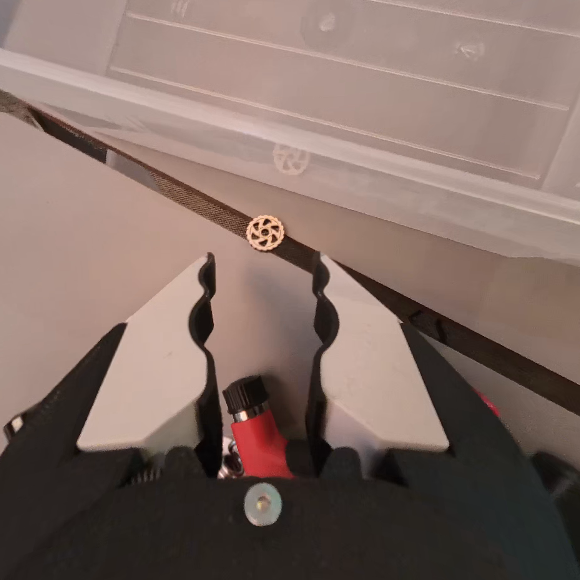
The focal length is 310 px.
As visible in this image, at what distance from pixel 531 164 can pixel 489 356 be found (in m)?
0.099

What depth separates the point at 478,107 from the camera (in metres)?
0.168

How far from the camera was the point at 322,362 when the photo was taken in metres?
0.080

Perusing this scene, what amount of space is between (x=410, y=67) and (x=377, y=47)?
0.071ft

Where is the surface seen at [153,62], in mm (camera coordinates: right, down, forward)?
(-87, -143, 188)

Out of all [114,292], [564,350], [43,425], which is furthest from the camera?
[114,292]

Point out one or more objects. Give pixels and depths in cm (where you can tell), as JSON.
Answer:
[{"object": "small wooden gear wheel", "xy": [265, 233], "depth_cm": 17.9}, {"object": "black cap", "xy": [246, 395], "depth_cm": 15.6}, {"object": "clear plastic bin", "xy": [335, 59]}]

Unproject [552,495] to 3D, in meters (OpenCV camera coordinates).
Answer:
(0.112, 0.089, 0.144)

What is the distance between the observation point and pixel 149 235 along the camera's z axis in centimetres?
18.5

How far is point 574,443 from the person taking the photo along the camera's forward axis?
0.533ft

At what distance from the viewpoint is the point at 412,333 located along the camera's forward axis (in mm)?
92

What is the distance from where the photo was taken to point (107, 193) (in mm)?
189

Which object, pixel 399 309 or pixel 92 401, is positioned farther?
pixel 399 309

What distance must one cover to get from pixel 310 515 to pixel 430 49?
0.704 feet

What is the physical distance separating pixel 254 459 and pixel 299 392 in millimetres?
42

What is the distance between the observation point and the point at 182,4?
186 millimetres

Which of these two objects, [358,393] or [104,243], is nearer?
[358,393]

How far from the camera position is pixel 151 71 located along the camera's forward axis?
0.189 m
